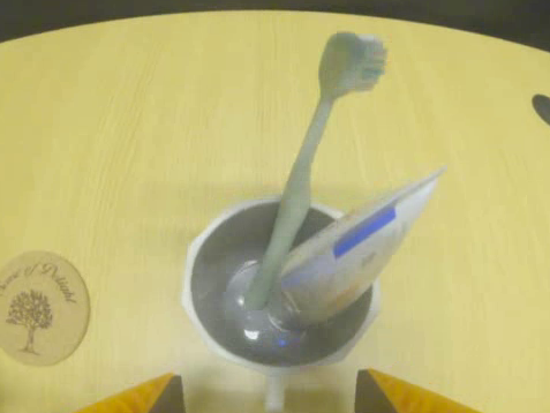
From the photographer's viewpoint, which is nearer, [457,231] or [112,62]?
[457,231]

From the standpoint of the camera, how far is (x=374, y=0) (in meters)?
0.407

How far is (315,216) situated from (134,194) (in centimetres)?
16.3

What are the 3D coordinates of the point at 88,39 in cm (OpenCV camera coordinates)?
(-22.1, -22.9, 36.1)

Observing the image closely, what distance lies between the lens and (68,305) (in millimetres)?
215

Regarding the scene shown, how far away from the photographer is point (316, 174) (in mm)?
273

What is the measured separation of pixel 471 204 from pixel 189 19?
377 mm

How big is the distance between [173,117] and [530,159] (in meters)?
0.331

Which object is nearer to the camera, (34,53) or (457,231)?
(457,231)

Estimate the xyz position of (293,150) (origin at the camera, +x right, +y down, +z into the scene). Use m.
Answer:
(0.014, -0.049, 0.285)

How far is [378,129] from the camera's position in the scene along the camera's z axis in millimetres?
297

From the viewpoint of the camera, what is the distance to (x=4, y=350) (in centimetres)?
19.5

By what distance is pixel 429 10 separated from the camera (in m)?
0.410

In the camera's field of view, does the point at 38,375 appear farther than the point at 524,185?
No

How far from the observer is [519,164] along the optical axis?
286 mm

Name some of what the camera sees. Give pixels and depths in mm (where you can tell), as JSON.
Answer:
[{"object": "coaster", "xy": [38, 308], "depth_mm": 211}, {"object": "desk", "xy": [505, 278], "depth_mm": 235}, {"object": "cup", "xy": [280, 284]}]

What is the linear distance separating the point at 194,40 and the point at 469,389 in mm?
435

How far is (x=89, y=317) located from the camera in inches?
8.47
